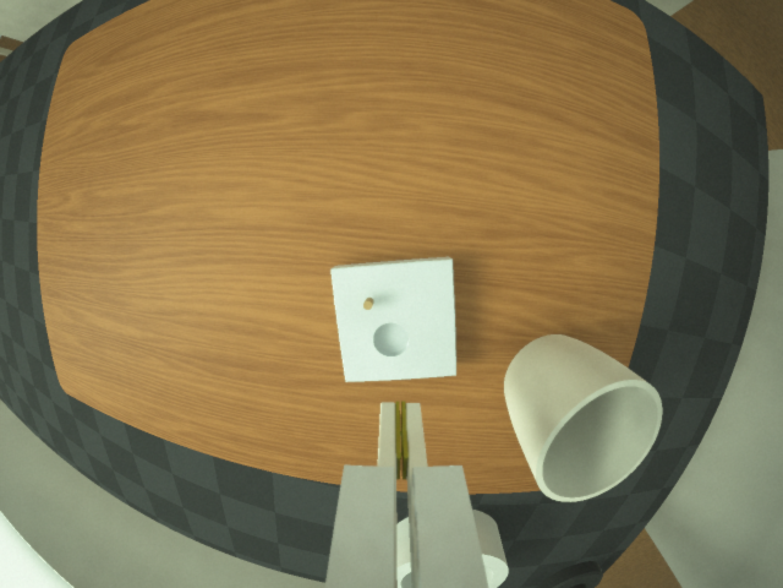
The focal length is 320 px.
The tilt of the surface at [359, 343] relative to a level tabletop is 0°.
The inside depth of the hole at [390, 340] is 6 mm.
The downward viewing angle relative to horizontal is 78°.
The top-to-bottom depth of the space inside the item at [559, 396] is 75 mm.
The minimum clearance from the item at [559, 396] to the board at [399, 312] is 33 mm.
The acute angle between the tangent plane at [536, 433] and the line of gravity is 0°.
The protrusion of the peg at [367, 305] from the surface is 9 mm.
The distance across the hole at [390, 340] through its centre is 20 mm.
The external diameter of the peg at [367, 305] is 5 mm.
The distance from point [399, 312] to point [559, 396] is 93 mm.
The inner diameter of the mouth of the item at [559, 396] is 67 mm.
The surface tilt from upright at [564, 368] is 2°.
